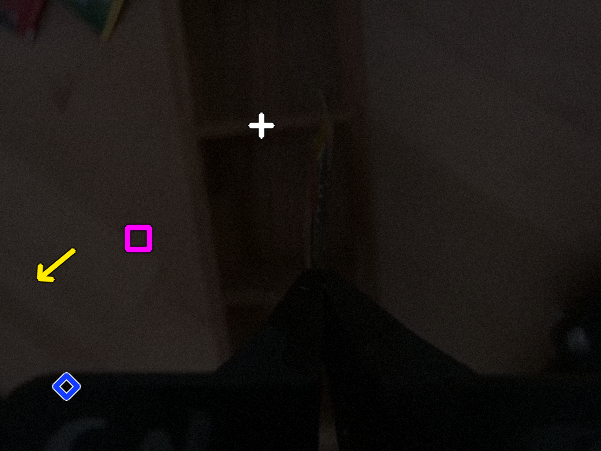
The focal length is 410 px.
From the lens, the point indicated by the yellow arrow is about 0.276 m away.
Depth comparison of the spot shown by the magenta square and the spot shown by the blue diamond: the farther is the spot shown by the magenta square.
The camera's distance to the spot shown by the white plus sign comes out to 0.197 m.
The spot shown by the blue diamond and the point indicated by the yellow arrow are 0.291 m apart.
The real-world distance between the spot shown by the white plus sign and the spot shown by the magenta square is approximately 0.114 m.
